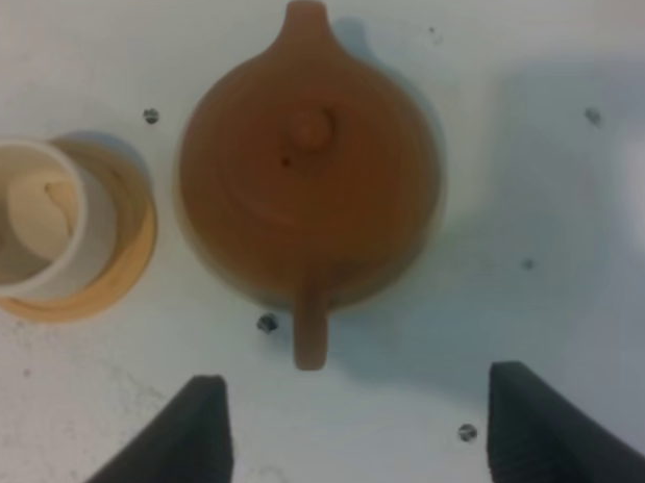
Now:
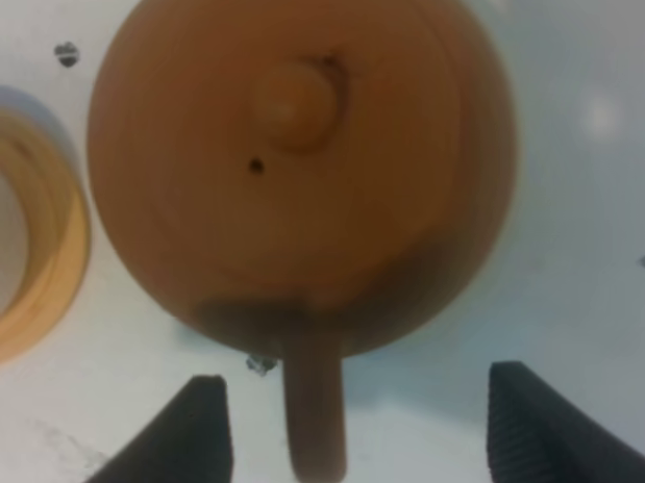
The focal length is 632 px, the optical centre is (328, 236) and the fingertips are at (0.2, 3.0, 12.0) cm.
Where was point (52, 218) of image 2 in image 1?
[133, 219]
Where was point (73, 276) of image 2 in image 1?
[141, 260]
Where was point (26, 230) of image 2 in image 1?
[115, 225]
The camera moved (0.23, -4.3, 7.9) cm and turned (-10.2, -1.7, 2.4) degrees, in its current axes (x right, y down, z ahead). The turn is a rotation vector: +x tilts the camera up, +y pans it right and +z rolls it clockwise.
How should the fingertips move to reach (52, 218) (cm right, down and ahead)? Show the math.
In image 1: (133, 219)
Lens distortion: small
Corrected for the turn = (133, 219) rotated by (10.2, 1.7, -2.4) degrees = (147, 113)
Parallax in y = 113 - 218 = -105 px
Pixels from centre = 113 - 236 = -123 px
Depth = (focal length * move down - pixels from centre * move ahead) / parallax = (632 * (-4.3) - (-123) * 7.9) / (-105) = (-2717.6 - (-971.7)) / (-105) = -1745.9 / (-105) = 16.6 cm
Right of the camera = (x - centre x) * depth / focal length = (52 - 328) * 16.6 / 632 = -7.2 cm
Down from the camera = (y - centre y) * depth / focal length = (218 - 236) * 16.6 / 632 = -0.5 cm
From the fingertips = (right, down, depth) - fingertips = (-7.2, -0.5, 16.6) - (0.2, 3.0, 12.0) = (-7.4, -3.5, 4.6) cm
Between the fingers? no
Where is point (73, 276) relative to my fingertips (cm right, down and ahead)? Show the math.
In image 1: (141, 260)
Lens distortion: small
Corrected for the turn = (141, 260) rotated by (10.2, 1.7, -2.4) degrees = (159, 155)
Parallax in y = 155 - 276 = -121 px
Pixels from centre = 155 - 236 = -81 px
Depth = (focal length * move down - pixels from centre * move ahead) / parallax = (632 * (-4.3) - (-81) * 7.9) / (-121) = (-2717.6 - (-639.9)) / (-121) = -2077.7 / (-121) = 17.2 cm
Right of the camera = (x - centre x) * depth / focal length = (73 - 328) * 17.2 / 632 = -6.9 cm
Down from the camera = (y - centre y) * depth / focal length = (276 - 236) * 17.2 / 632 = 1.1 cm
From the fingertips = (right, down, depth) - fingertips = (-6.9, 1.1, 17.2) - (0.2, 3.0, 12.0) = (-7.1, -1.9, 5.2) cm
Between the fingers? no
